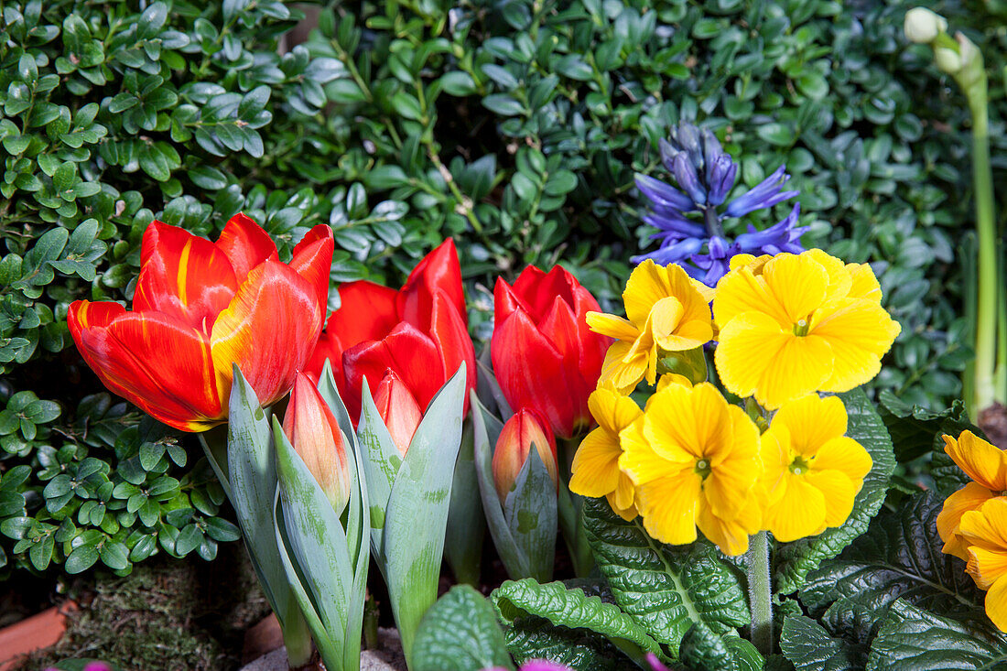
how big is the red tulip petal at (151, 362) lengthwise
I need it in mm. No need to be exact. Return JSON.
Answer:
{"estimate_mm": 49}
need width of the open red tulip flower at (208, 321)
I need it in mm. No need to be exact. Return JSON.
Answer:
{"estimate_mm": 70}
is the yellow primrose flower at (799, 327) thinner than 96 mm across
Return JSON.
Answer:
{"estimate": true}
Which would the camera see as farther away: the tulip leaf at (422, 510) or the yellow primrose flower at (799, 327)? Return JSON.
Answer:
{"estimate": "tulip leaf"}
Roughly how far is the primrose leaf at (863, 502) from the red tulip petal at (151, 362) in the actual scene in mm? No need to be exact. Return JSON.
Answer:
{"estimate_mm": 199}
